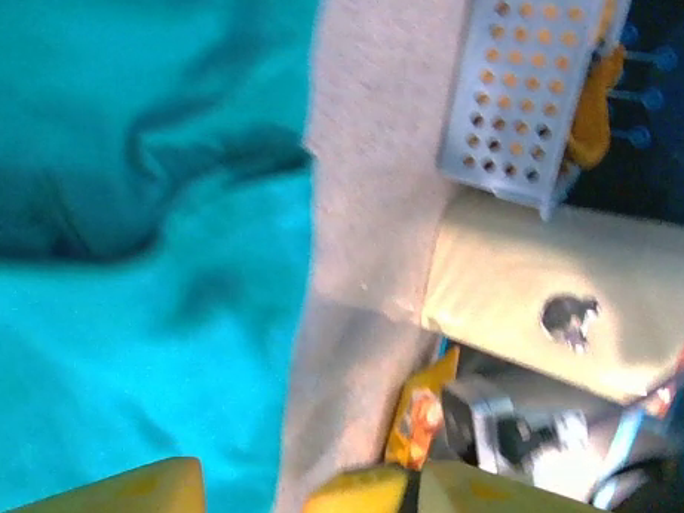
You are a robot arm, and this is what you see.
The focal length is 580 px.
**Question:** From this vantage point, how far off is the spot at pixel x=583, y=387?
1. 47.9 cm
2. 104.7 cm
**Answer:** 1.

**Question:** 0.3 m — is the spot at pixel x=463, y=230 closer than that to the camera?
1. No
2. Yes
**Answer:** 1.

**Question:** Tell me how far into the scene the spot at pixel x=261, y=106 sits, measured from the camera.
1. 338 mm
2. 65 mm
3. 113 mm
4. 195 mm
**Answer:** 4.

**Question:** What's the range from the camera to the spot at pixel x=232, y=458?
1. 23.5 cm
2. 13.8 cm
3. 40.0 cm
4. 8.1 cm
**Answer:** 1.

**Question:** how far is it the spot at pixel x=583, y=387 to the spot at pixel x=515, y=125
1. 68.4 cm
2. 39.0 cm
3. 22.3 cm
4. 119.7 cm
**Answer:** 3.

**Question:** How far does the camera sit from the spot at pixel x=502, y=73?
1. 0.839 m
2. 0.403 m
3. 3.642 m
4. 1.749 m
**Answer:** 2.

